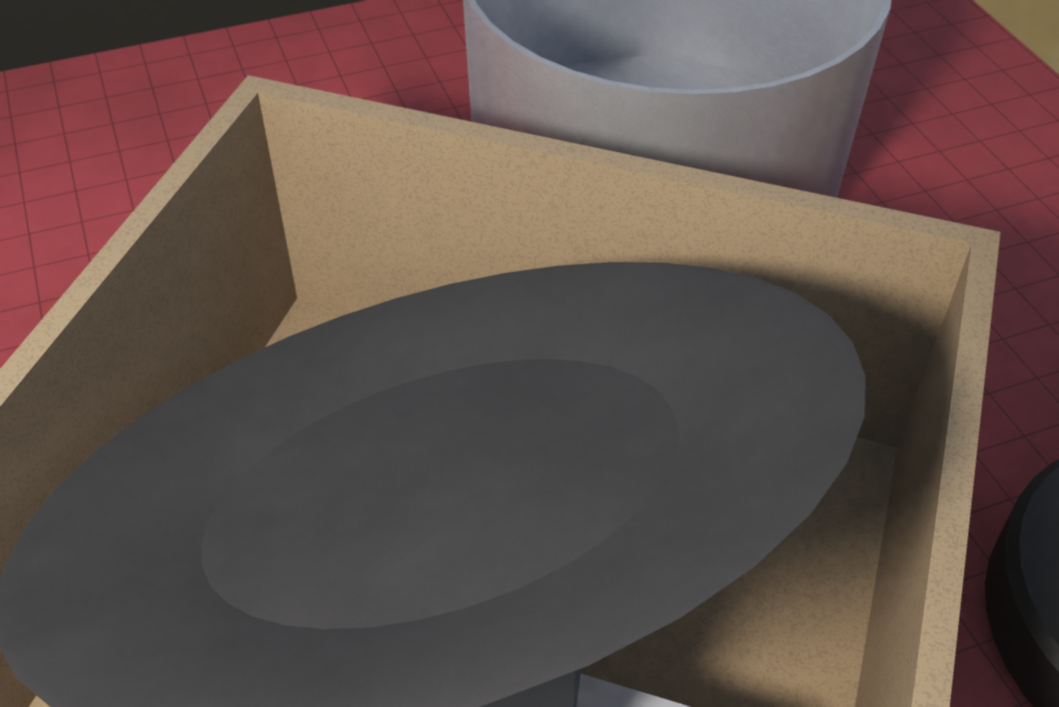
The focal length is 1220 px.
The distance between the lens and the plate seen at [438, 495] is 0.348 m.
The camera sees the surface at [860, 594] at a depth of 0.471 m.
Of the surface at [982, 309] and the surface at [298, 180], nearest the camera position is the surface at [982, 309].
